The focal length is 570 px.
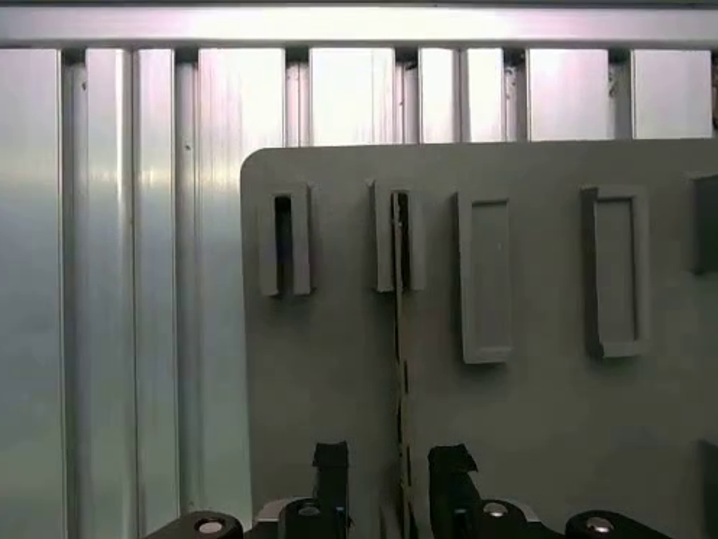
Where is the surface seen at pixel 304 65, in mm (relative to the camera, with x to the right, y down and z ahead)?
(-20, -75, 208)

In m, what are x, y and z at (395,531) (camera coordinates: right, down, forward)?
(0.013, 0.089, 0.199)

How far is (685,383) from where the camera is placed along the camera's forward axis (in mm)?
206

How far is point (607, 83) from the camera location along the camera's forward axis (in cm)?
21.0

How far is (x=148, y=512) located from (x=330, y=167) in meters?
0.139

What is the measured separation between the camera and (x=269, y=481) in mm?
201

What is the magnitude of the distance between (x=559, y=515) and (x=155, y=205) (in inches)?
7.15

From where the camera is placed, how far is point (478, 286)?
0.193m

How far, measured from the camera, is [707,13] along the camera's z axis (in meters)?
0.211

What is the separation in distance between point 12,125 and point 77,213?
3.9 cm

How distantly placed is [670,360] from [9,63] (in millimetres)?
260

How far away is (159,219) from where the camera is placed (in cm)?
20.4

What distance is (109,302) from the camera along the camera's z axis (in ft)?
0.671

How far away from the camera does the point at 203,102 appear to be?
20.4 centimetres

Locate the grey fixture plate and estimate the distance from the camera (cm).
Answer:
(545,442), 20.4 cm
